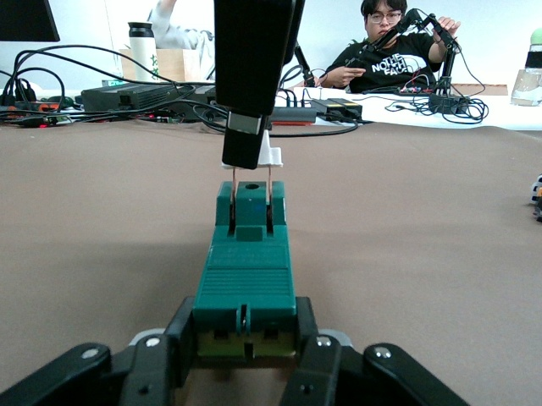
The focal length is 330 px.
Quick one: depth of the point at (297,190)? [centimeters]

Roughly 32.8 centimetres from the viewpoint.

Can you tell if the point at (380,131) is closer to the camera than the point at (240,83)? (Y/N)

N

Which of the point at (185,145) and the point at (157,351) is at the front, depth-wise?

Pretty sure it's the point at (157,351).

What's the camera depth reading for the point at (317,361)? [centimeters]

Looks like 10.3 centimetres.

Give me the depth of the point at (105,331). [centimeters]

Its depth is about 16.0 centimetres.

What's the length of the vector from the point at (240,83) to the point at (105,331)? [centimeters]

13.5 centimetres or so.

